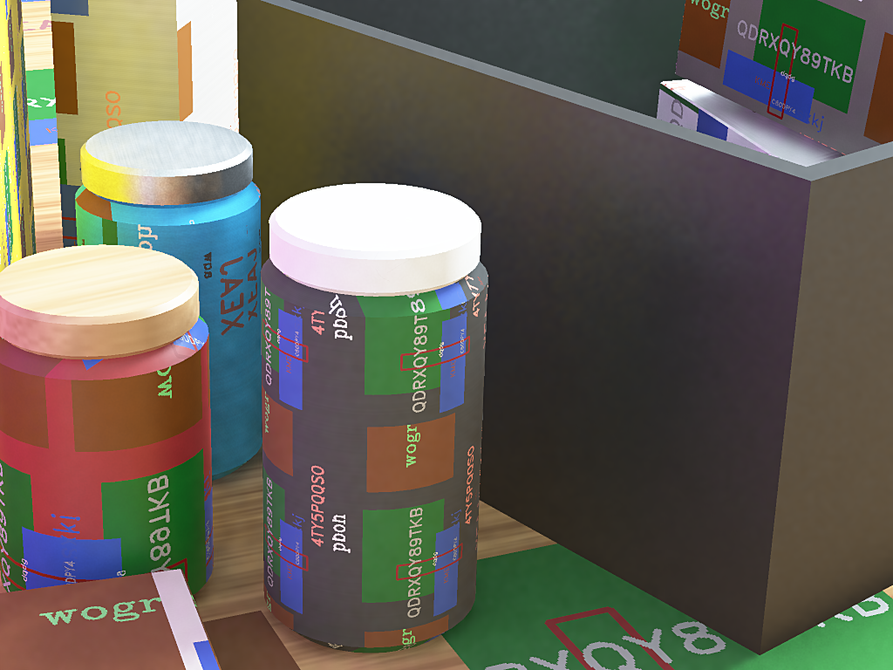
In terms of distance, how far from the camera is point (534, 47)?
905 mm

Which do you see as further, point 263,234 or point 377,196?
point 263,234

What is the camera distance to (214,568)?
69.9cm

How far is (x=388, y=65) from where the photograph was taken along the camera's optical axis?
730mm

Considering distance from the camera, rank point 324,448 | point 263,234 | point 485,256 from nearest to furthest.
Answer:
point 324,448 → point 485,256 → point 263,234

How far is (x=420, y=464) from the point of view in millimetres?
620

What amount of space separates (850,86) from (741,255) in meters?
0.208

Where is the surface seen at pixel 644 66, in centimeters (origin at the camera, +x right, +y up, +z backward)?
(9.9, 13.4, -96.2)

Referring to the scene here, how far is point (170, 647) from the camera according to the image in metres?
0.600

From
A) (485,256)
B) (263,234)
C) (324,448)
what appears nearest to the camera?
(324,448)

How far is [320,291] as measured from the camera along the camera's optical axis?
60.1cm

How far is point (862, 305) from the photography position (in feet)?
2.066

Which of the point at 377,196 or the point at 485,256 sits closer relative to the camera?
the point at 377,196

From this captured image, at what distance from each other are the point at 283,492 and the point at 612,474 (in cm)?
12.6

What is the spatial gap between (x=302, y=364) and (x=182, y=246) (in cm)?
12.2

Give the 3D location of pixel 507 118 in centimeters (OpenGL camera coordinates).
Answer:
(2.2, 7.7, -68.6)

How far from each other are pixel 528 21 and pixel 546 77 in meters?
0.032

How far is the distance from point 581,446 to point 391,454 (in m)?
0.107

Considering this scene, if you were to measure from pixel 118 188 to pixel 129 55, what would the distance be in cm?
15.1

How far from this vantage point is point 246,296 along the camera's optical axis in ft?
2.421

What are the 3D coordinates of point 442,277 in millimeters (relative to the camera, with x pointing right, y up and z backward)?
(-1, 18, -602)

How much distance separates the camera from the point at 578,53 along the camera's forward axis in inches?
36.49
